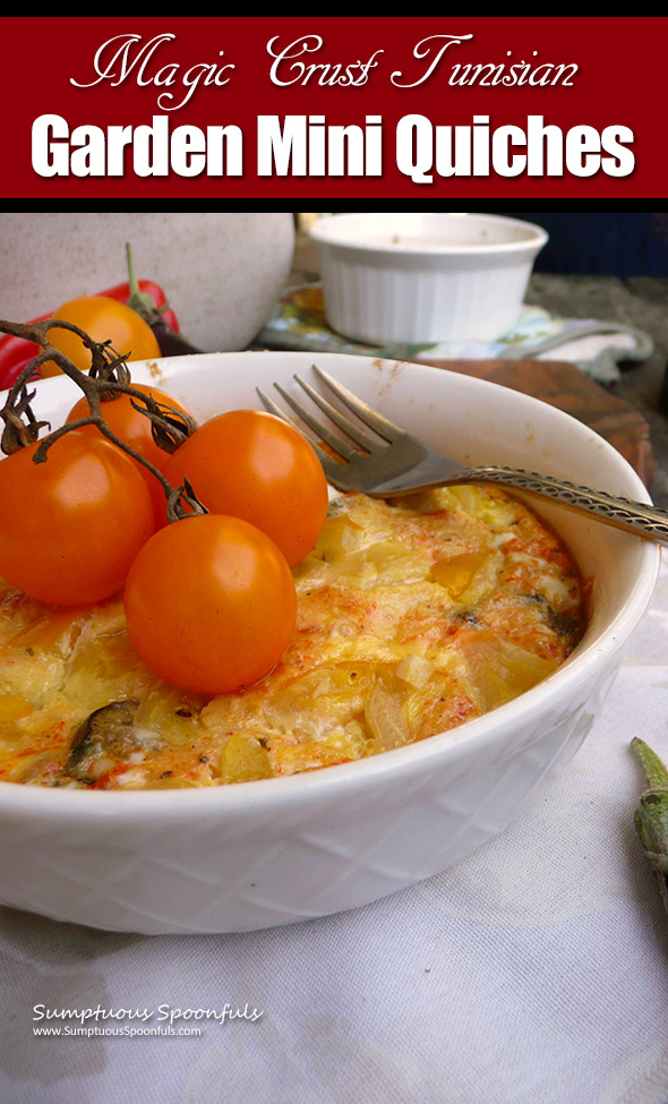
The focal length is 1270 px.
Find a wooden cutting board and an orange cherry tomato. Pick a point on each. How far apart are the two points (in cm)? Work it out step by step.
Wooden cutting board: pixel (572, 401), depth: about 38.3 cm
Orange cherry tomato: pixel (211, 602), depth: about 23.4 cm
Gap across the image: about 10.9 cm
Depth gap = 38.3 - 23.4 = 14.9 cm
Straight-line distance = sqrt(gap across the image^2 + depth gap^2) = sqrt(10.9^2 + 14.9^2) = 18.5 cm
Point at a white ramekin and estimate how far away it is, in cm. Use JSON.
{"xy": [424, 275], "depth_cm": 46.3}
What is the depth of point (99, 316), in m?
0.328
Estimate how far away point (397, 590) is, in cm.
26.5
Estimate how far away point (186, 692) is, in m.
0.245
